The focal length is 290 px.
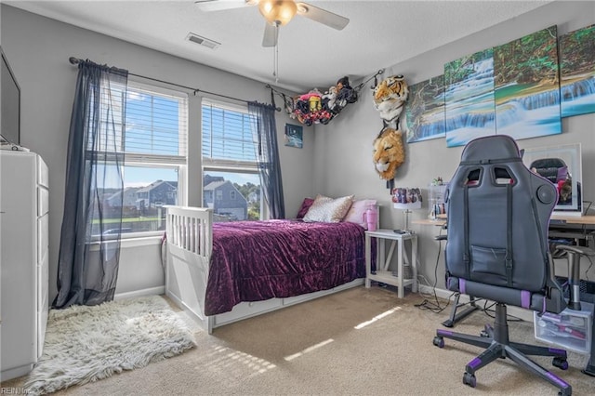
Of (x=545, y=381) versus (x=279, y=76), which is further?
(x=279, y=76)

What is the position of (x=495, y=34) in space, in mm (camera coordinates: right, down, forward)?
(1720, -1421, 2547)

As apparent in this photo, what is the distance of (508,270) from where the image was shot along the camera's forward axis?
1419 millimetres

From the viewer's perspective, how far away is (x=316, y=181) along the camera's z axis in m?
4.27

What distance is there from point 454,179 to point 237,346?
5.53 ft

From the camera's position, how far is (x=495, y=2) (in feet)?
7.41

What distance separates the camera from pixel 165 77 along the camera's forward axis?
9.88ft

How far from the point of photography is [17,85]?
2.10 m

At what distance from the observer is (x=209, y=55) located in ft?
10.1

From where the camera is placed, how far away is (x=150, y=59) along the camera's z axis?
2.93 m

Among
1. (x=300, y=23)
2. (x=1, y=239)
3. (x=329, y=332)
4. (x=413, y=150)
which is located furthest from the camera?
(x=413, y=150)

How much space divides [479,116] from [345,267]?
73.3 inches

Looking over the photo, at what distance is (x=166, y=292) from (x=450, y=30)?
3631mm

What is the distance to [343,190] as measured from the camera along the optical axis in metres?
3.88

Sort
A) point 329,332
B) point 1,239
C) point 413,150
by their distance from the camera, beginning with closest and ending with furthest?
point 1,239 → point 329,332 → point 413,150

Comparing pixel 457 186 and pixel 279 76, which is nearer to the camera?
pixel 457 186

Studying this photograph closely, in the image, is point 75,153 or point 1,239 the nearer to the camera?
point 1,239

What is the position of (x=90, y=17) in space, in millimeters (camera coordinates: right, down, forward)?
(-1729, -1512, 2445)

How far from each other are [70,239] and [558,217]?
11.7 ft

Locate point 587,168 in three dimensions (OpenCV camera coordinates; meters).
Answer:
(2.06, -0.21, 2.08)

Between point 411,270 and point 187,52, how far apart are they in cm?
323

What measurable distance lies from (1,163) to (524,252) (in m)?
2.57

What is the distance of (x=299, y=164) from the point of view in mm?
4137
